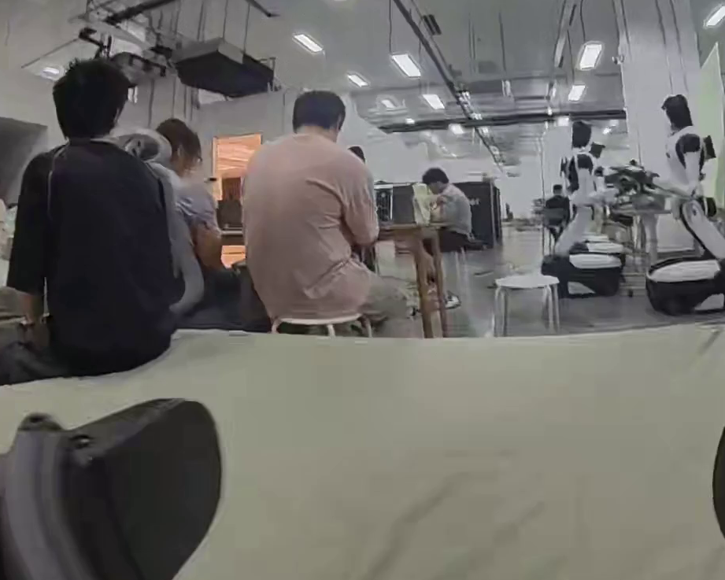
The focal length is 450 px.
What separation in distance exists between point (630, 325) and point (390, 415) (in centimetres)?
250.3

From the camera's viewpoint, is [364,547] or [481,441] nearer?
[364,547]

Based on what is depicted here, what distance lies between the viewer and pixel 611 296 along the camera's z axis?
11.084 ft

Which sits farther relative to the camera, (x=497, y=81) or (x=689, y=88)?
(x=497, y=81)

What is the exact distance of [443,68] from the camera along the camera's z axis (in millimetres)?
7474

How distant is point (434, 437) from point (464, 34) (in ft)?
28.268

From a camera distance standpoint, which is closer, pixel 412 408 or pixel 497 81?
pixel 412 408

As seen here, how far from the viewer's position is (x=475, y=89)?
7891mm

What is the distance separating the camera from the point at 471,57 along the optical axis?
7698 mm

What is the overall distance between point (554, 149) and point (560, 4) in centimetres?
265.3

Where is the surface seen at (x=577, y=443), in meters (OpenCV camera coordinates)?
(0.260, 0.209, 0.515)

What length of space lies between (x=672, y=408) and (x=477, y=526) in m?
0.361

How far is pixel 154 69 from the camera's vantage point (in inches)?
261.93

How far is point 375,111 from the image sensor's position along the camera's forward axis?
838.1cm

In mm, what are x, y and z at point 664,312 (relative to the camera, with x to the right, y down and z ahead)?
(2009, 234, 2575)

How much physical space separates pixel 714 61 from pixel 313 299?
3.641 metres

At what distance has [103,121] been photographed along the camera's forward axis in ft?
3.129

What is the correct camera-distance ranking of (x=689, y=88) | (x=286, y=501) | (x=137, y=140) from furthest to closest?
(x=689, y=88), (x=137, y=140), (x=286, y=501)

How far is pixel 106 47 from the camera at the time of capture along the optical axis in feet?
19.421

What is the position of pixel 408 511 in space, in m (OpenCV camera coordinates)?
(0.037, 0.233, 0.441)

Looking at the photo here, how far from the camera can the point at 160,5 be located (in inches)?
186.87

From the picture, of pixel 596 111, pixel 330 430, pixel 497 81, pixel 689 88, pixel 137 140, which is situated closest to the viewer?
pixel 330 430

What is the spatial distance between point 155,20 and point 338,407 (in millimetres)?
7984
